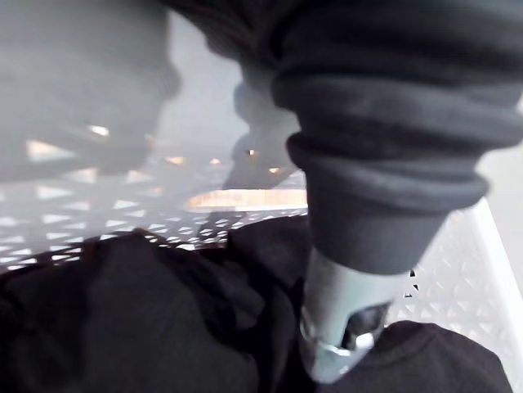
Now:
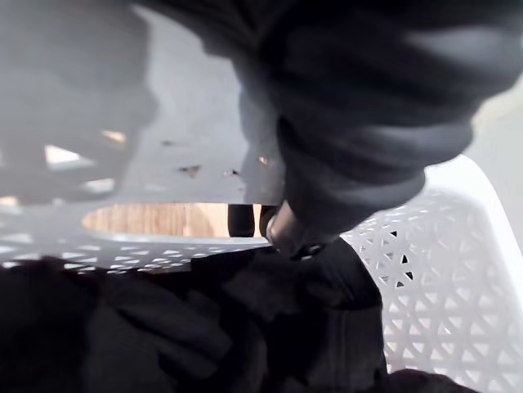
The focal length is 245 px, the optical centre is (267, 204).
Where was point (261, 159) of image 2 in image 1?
moved
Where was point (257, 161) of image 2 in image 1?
moved
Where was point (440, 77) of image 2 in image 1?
on the gripper
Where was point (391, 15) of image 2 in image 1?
on the gripper
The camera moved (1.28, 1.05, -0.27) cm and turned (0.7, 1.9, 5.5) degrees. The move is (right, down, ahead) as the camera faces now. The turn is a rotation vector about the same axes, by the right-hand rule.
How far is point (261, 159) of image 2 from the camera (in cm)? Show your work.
Same point in image 1: it moved, so can't triangulate
Depth by eye ≈ 7.1 cm
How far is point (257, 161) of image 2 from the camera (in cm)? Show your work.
Same point in image 1: it moved, so can't triangulate
Depth by eye ≈ 7.2 cm
